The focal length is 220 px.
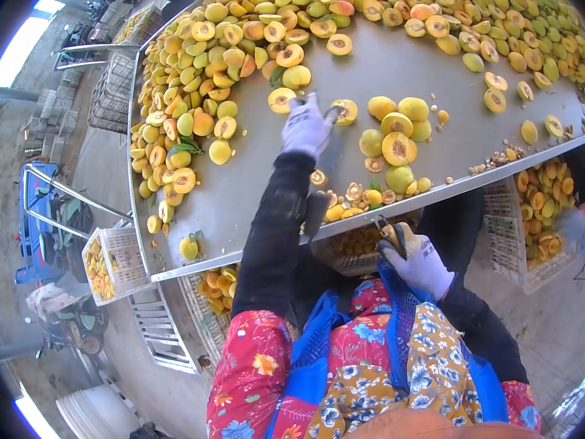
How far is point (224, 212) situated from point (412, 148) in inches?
18.01

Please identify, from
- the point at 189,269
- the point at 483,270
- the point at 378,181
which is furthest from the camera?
the point at 483,270

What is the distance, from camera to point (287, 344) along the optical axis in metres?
0.280

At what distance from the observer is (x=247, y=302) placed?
305 mm

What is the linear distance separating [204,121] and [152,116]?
21.4cm

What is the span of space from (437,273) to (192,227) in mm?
598

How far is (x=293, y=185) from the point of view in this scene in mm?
327

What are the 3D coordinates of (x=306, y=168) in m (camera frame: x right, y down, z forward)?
(0.020, -0.075, 0.324)

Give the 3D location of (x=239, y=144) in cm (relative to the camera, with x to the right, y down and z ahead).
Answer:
(-13.5, -18.7, 53.1)

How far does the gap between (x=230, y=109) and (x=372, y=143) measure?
0.365 m

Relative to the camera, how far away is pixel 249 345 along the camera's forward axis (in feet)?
0.772

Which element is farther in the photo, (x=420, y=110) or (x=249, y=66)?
(x=249, y=66)

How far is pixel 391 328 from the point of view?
0.276 meters

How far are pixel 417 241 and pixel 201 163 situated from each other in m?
0.553

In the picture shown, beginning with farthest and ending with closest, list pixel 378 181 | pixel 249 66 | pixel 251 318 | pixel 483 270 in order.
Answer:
pixel 483 270 → pixel 249 66 → pixel 378 181 → pixel 251 318

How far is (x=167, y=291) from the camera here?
1.099m

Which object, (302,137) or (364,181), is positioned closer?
(302,137)

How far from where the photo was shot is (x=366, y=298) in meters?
0.434

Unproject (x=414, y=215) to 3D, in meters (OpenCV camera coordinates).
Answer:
(0.418, -0.011, 0.686)

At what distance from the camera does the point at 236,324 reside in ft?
0.855

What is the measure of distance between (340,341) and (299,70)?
1.810ft

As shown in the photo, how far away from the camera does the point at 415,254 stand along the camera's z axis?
301 millimetres

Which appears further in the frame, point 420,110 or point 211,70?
point 211,70
